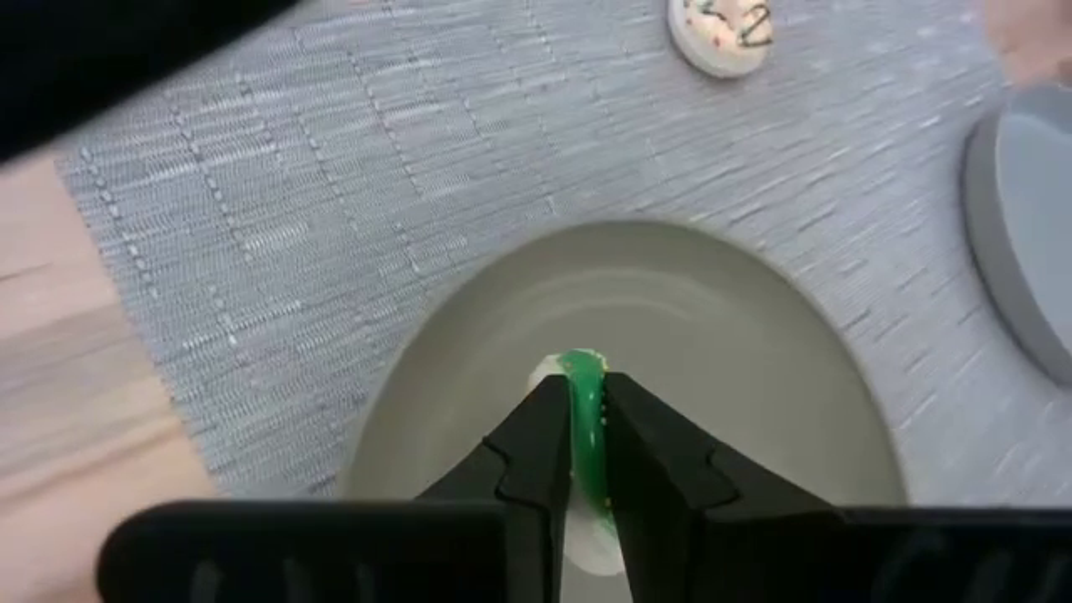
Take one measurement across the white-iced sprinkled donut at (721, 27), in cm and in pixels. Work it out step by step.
True size ≈ 4.3 cm
Edge pixels: (674, 38), (771, 38)
Size in the image = 771 - 674 = 97 px
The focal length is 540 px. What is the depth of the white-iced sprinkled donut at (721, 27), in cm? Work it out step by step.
Depth = focal length · true size / size in the image = 540 · 4.3 / 97 = 23.9 cm
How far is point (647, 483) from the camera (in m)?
0.073
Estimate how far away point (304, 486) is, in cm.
14.5
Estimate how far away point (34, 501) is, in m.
0.124
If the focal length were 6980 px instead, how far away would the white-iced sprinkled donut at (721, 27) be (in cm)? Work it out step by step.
Depth = focal length · true size / size in the image = 6980 · 4.3 / 97 = 309.4 cm
